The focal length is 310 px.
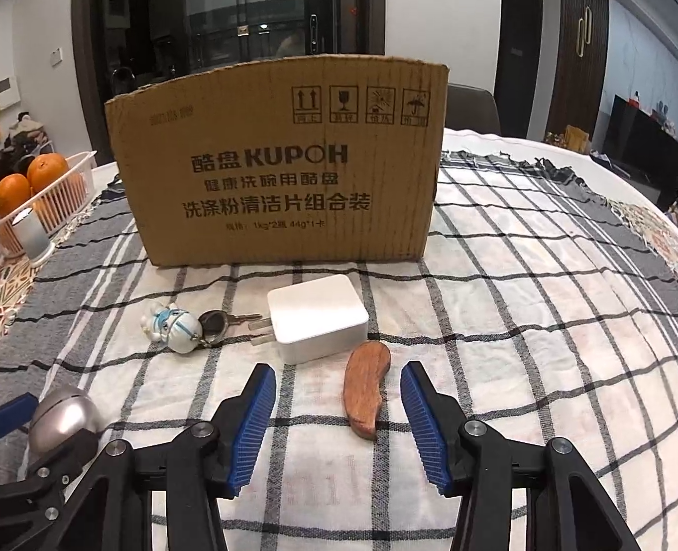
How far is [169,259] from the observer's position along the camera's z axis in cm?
23.2

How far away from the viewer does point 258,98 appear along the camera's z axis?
6.11 inches

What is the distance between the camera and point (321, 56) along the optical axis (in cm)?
14.1

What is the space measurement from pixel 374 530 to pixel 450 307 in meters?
0.15

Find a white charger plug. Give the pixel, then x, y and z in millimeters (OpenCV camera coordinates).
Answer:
[315, 317], at (-13, 24, 174)

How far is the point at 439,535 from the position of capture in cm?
9.8

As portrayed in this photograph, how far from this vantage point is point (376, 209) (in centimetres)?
21.0

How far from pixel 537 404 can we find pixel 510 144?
0.64m

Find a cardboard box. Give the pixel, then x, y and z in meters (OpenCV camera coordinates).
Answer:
[282,172], at (-0.036, -0.067, 0.189)

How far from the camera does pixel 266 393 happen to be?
105 mm

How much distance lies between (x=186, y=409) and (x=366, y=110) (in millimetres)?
202

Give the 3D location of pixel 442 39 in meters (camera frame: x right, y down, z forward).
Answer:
(0.485, -1.123, 1.074)

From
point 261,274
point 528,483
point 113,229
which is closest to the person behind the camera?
point 528,483

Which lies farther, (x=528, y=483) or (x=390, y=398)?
(x=390, y=398)

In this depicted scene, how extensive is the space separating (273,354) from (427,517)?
128 millimetres

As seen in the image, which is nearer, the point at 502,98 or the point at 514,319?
the point at 514,319

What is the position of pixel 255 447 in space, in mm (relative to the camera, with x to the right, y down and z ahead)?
(-27, 55, 84)

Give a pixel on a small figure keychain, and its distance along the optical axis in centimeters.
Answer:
(173, 329), 16.4 centimeters

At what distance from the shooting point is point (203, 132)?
166 mm

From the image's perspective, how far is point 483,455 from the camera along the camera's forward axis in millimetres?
62
